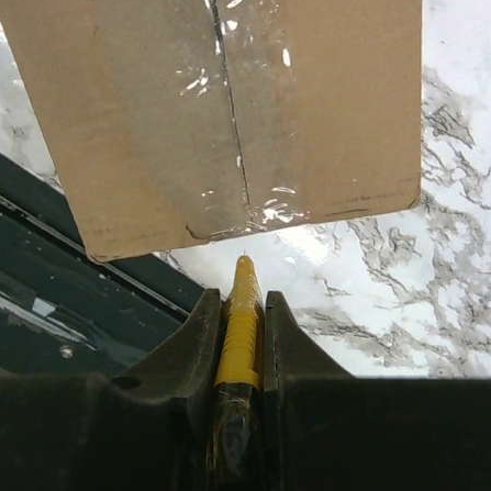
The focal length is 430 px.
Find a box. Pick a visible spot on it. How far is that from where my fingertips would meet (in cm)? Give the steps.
Where the fingertips would meet: at (247, 298), depth ≈ 14.9 cm
Box: at (212, 108), depth ≈ 17.8 cm
Forward = object depth - fingertip depth = 17.8 - 14.9 = 2.9 cm
Right of the fingertips ≈ -1.6 cm
Down from the fingertips ≈ -7.5 cm
Distance = sqrt(forward^2 + right^2 + down^2) = sqrt(2.9^2 + (-1.6)^2 + (-7.5)^2) = 8.2 cm
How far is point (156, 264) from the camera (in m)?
0.322
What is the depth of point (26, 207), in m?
0.298
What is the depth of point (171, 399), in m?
0.060
